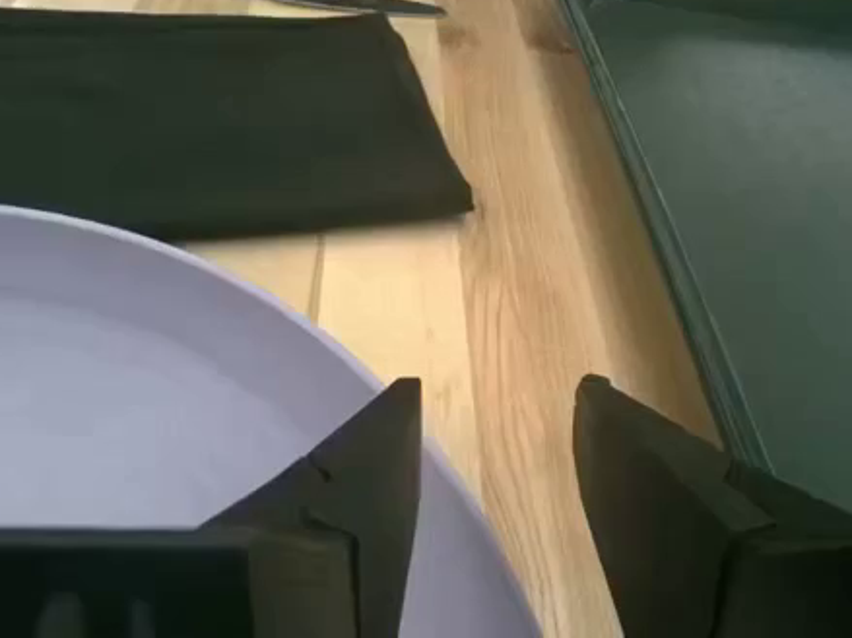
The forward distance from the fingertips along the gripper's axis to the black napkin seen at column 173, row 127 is 12.6cm.
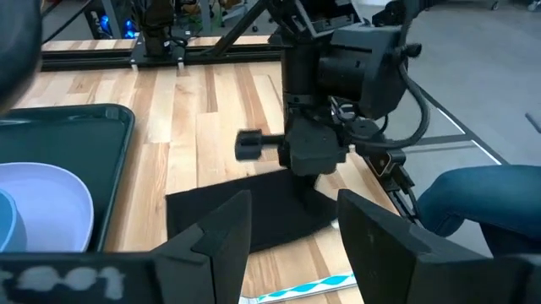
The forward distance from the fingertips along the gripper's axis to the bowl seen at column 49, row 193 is 22.0cm.
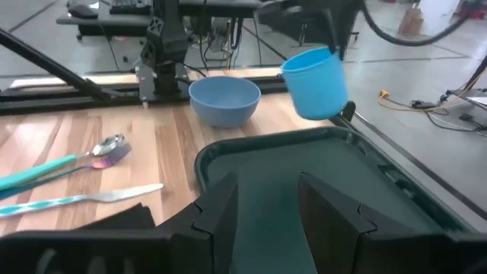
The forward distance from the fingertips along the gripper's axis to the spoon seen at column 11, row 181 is 21.6cm.
